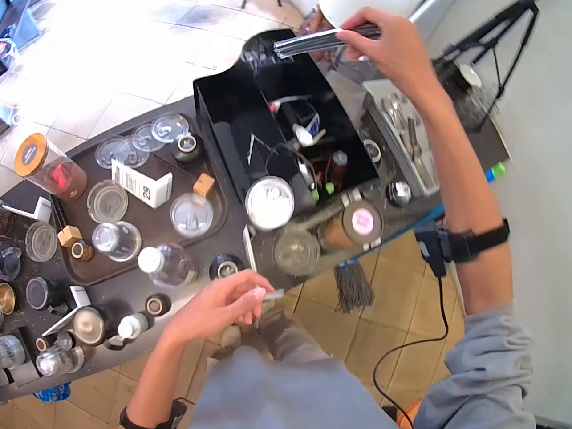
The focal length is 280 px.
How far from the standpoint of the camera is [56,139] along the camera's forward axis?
4.577ft

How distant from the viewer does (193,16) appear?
6.410ft

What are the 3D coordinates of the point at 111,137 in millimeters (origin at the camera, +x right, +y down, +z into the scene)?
(-473, -220, 622)

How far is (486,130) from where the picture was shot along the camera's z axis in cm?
118.7

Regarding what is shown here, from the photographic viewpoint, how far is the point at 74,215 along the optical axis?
556 mm

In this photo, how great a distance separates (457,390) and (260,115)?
28.38 inches

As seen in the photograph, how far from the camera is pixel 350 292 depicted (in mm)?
1590

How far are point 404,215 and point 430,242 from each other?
0.564 meters

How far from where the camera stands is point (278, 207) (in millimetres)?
567

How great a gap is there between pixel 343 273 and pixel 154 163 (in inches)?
50.24

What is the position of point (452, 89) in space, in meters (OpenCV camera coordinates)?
(0.811, -0.618, 1.058)

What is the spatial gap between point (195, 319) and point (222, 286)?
55 millimetres

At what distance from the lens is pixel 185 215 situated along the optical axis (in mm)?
602

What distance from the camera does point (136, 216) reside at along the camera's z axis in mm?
594

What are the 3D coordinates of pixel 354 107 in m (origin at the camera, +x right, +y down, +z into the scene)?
(0.226, -0.353, 0.834)

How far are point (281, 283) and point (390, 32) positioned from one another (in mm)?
587

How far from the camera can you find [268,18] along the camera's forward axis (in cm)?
204.4
